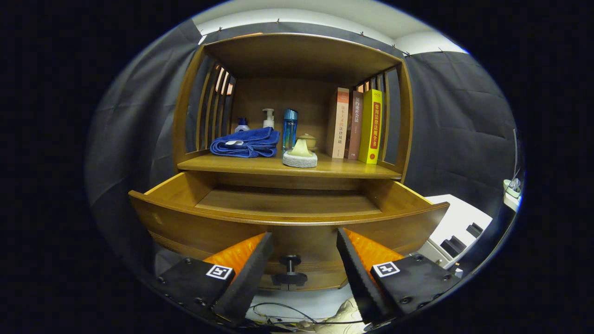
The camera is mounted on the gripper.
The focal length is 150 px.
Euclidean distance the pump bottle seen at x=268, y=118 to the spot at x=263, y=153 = 9.8 inches
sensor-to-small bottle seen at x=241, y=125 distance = 21.8 inches
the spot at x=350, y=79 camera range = 19.4 inches
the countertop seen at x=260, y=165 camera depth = 12.3 inches
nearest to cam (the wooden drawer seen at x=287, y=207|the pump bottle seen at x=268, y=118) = the wooden drawer
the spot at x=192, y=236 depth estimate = 5.3 inches
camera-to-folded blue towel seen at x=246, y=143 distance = 15.4 inches
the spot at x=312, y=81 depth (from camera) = 22.1 inches
